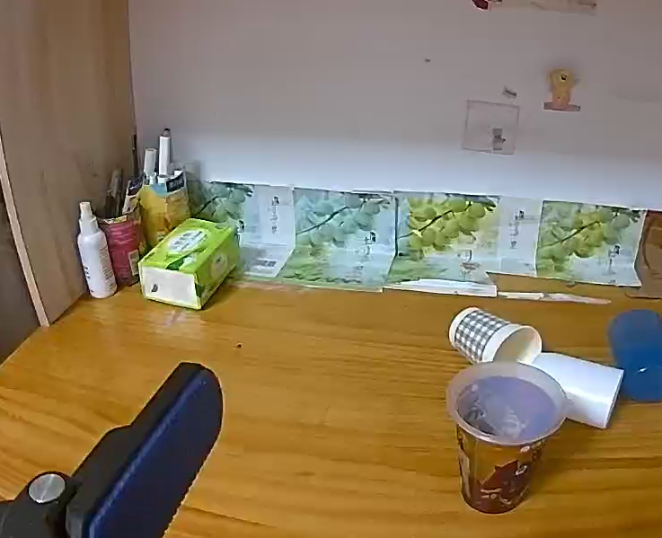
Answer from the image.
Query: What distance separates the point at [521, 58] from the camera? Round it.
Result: About 25 in
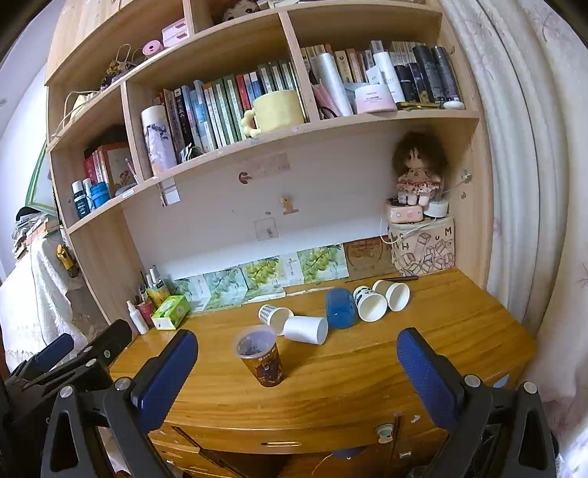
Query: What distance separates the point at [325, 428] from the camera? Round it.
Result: About 12 in
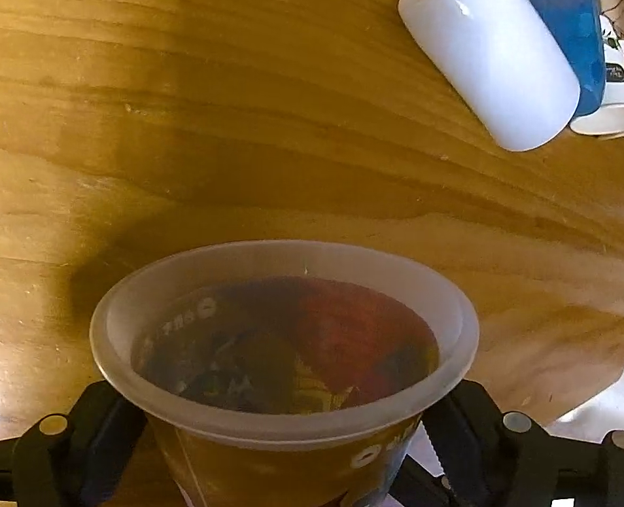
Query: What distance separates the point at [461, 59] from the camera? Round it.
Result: About 6 in
